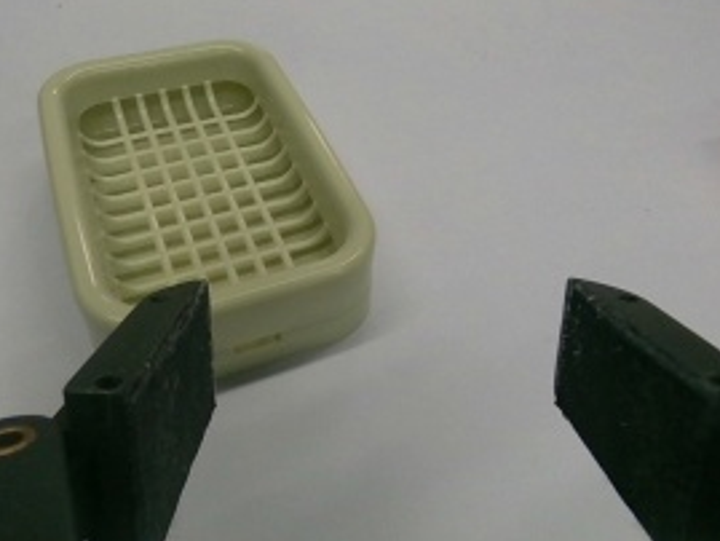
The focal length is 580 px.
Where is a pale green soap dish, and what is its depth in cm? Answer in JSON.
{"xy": [207, 194], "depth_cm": 19.9}
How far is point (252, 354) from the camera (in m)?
0.17
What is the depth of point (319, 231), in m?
0.18
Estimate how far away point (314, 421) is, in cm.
16.4
